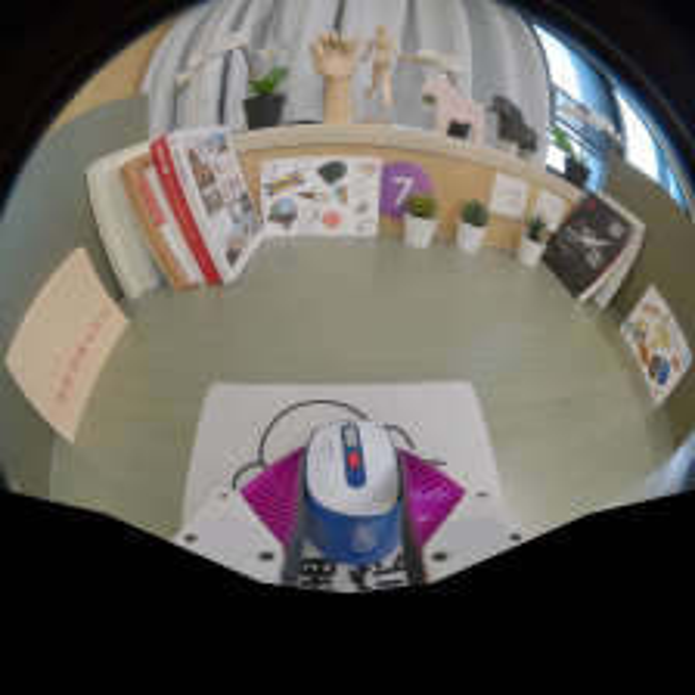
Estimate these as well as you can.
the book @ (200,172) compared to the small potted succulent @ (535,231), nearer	the book
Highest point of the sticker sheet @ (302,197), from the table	136 mm
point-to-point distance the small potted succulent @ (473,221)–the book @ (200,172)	449 mm
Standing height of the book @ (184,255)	187 mm
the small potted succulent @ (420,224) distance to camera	411 mm
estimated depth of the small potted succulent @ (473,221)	416 mm
